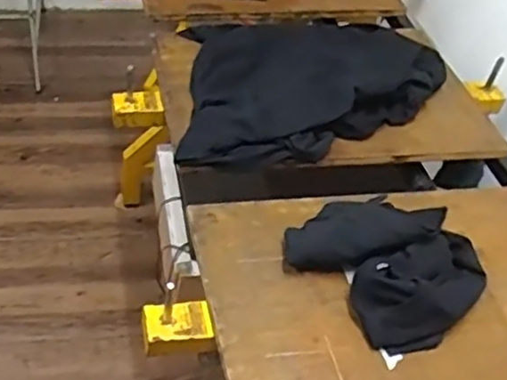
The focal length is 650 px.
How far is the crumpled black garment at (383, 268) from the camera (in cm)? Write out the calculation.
Edges: (327, 203), (458, 322)
Real size ≈ 24.8 cm
Apparent size = sqrt((458 - 327)^2 + (322 - 203)^2) = 177 px
Depth = focal length * real size / apparent size = 650 * 24.8 / 177 = 91.1 cm
